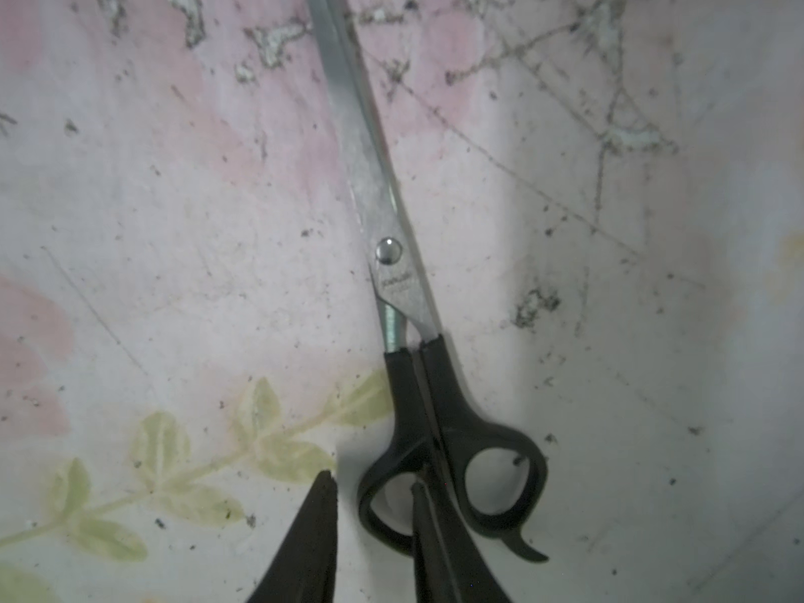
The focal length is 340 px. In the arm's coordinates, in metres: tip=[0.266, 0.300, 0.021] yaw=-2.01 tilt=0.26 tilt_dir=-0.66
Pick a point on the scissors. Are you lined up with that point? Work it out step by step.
Scissors: pixel (441, 434)
Going straight down, the gripper lands at: (373, 476)
Error right in the picture: about 0.020 m
Error up in the picture: about 0.014 m
Picture right, in the arm's axes = (cos(yaw), sin(yaw)) = (cos(-2.01), sin(-2.01)) = (-0.425, -0.905)
Picture up, in the arm's axes = (-sin(yaw), cos(yaw)) = (0.905, -0.425)
Move = error right * picture right + error up * picture up = 0.020 * (-0.425, -0.905) + 0.014 * (0.905, -0.425) = (0.004, -0.024) m
Goal = tip + move = (0.266, 0.300) + (0.004, -0.024) = (0.270, 0.276) m
Length of the move = sqrt(0.004^2 + (-0.024)^2) = 0.024 m
Lined up (within 0.02 m)? 0.024 >= 0.02, so no
